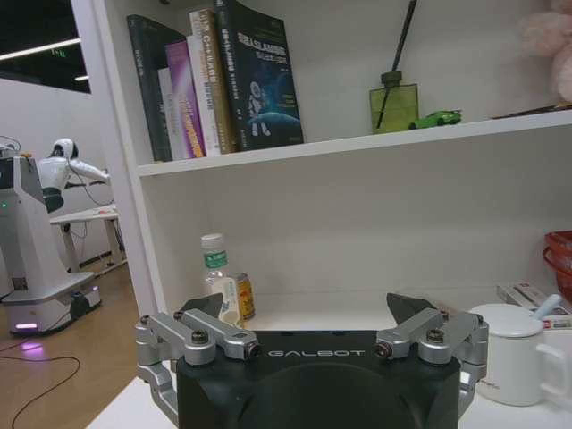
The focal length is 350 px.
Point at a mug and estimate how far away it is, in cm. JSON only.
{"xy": [517, 355], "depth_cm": 40.8}
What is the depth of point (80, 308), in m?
2.778
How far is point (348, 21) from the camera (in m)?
0.696
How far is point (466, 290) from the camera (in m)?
0.748
